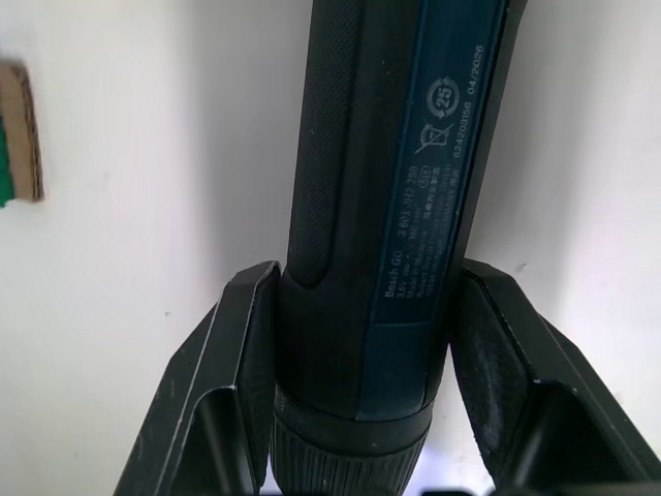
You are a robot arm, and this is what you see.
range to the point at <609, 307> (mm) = 101
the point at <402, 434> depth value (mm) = 84
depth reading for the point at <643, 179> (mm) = 92
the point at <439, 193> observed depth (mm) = 67
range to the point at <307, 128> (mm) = 72
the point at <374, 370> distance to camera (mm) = 76
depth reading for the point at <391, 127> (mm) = 63
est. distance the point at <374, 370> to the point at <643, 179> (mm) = 76
